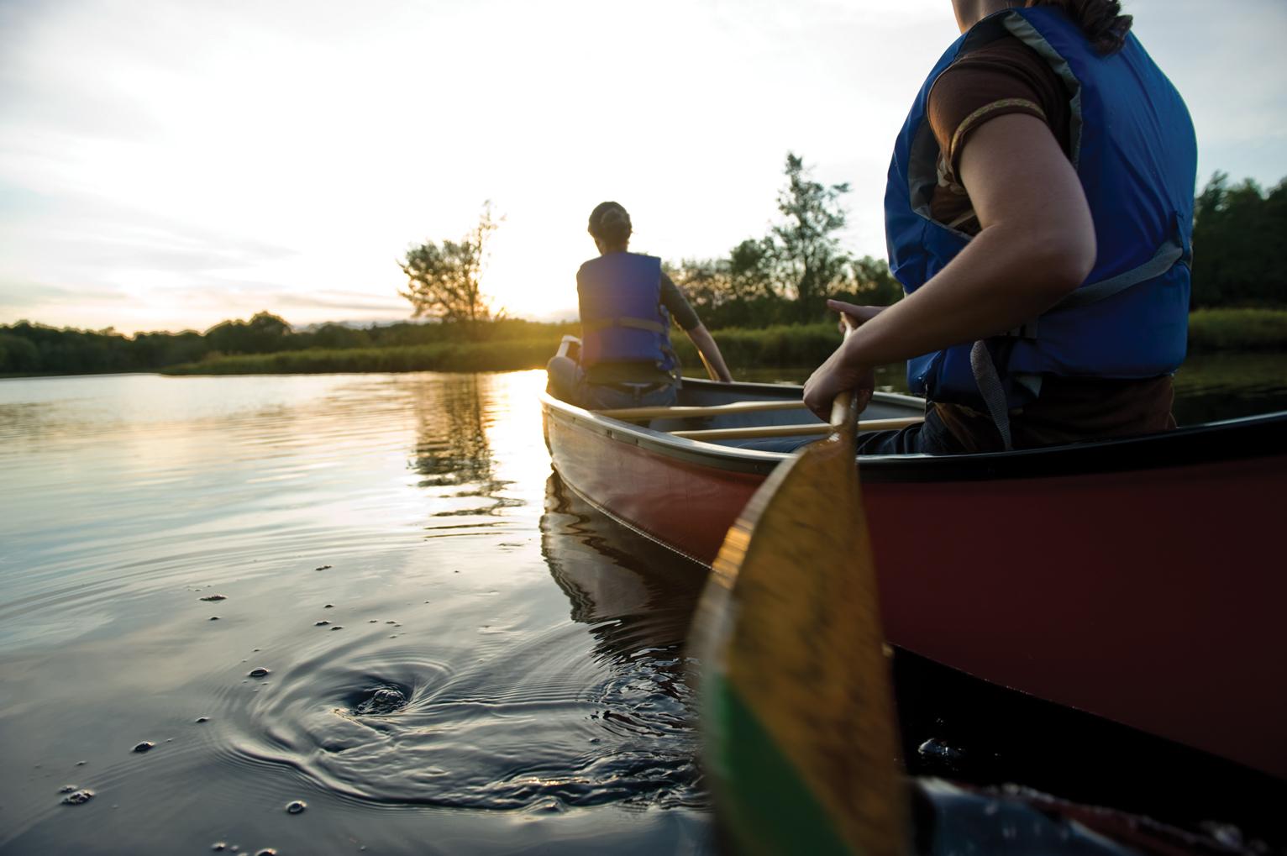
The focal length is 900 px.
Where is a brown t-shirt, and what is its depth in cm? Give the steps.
Position in the image: (951, 206)
Opposite edges: (974, 52), (1074, 442)
Size in pixels = sqrt((1074 - 974)^2 + (442 - 52)^2) = 403 px
Real size: about 58.0 cm
Depth = focal length * real size / size in pixels = 900 * 58.0 / 403 = 129.5 cm
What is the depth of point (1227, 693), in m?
1.217
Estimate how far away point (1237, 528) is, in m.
1.174
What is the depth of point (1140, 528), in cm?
125.6
